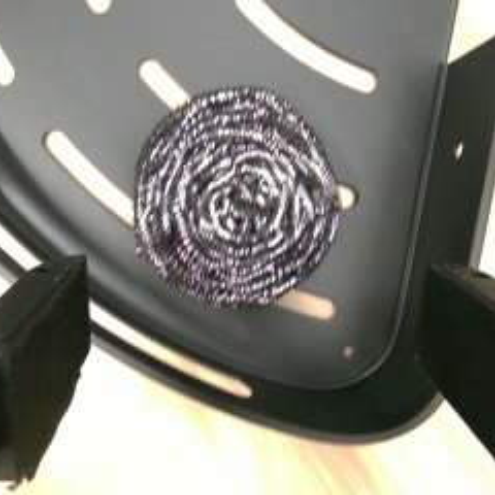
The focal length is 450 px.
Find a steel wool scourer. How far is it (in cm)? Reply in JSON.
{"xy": [238, 196], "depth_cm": 12.0}
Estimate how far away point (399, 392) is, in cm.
14.1
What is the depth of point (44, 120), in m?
0.15
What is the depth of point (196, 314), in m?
0.16
